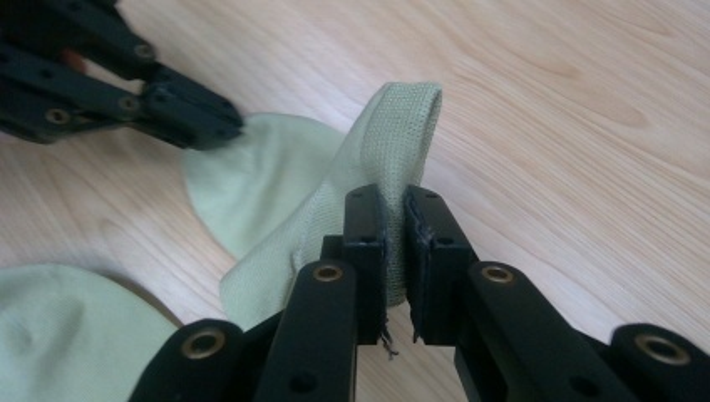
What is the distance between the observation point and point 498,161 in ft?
0.593

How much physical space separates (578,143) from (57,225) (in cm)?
25.5

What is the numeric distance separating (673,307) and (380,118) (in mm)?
158

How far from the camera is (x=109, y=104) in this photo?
0.135 metres

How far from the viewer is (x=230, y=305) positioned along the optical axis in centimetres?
14.0

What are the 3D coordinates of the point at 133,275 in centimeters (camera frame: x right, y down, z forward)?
(-9.7, 3.3, 15.9)

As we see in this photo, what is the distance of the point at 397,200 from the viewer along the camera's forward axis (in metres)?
0.106

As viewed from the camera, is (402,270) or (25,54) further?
(25,54)

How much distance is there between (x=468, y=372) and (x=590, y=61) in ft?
0.673

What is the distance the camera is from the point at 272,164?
0.581 ft

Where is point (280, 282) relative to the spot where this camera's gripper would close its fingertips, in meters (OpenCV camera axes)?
(-0.037, 0.024, 0.024)

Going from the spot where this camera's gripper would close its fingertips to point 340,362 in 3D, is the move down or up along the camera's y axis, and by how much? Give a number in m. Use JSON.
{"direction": "down", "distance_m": 0.016}

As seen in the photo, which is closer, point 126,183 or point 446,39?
point 126,183

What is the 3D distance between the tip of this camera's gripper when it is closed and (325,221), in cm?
3.2

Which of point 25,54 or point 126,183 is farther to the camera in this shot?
point 126,183

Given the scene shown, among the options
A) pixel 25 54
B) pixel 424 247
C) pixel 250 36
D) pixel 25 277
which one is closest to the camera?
pixel 424 247

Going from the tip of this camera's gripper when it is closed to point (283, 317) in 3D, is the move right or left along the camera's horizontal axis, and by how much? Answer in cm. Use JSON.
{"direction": "left", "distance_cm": 2.0}

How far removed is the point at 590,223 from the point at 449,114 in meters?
0.085

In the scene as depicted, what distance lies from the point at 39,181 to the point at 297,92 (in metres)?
0.130

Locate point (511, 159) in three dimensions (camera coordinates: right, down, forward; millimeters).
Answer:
(78, -20, 181)

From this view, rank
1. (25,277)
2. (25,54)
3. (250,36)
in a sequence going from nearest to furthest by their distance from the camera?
(25,54), (25,277), (250,36)

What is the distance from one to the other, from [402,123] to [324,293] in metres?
0.067

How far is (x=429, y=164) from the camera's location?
7.06 inches

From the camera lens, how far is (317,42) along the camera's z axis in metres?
0.201

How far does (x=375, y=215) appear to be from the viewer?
3.42 inches

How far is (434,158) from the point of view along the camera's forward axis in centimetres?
18.1

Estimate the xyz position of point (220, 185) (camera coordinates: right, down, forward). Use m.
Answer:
(-0.064, -0.007, 0.173)
